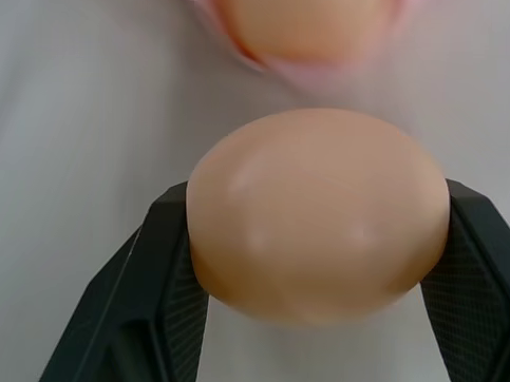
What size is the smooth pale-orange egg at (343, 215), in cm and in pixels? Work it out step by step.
Physical size ≈ 4.5 cm
Edges: (188, 221), (449, 211)
Apparent size = √((449 - 188)² + (221 - 211)²) = 261 px
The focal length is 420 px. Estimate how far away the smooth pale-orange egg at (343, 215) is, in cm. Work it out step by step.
Depth = focal length × physical size / apparent size = 420 × 4.5 / 261 = 7.2 cm
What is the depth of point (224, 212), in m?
0.068
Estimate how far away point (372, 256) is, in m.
0.067
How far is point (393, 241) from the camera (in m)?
0.068
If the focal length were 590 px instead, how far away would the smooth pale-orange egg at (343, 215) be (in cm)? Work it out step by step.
Depth = focal length × physical size / apparent size = 590 × 4.5 / 261 = 10.2 cm
